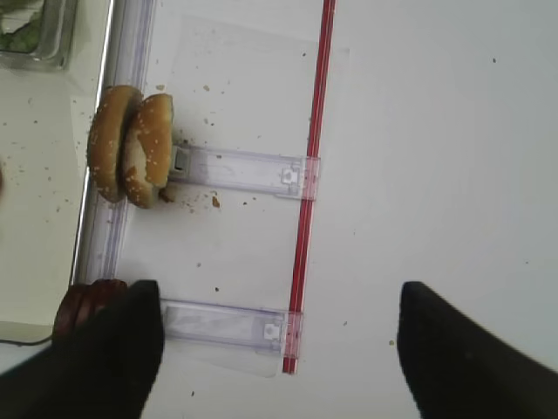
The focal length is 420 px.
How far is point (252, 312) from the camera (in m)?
0.369
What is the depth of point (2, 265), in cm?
37.0
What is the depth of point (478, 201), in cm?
37.8
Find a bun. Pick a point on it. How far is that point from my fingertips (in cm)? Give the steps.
Where the fingertips would meet: pixel (280, 314), depth ~ 11.9 cm
Bun: pixel (119, 104), depth ~ 29.2 cm
Forward = object depth - fingertip depth = 29.2 - 11.9 = 17.3 cm
Right of the fingertips ~ -11.1 cm
Down from the fingertips ~ -9.6 cm
Total distance = sqrt(forward**2 + right**2 + down**2) = sqrt(17.3**2 + (-11.1)**2 + (-9.6)**2) = 22.7 cm
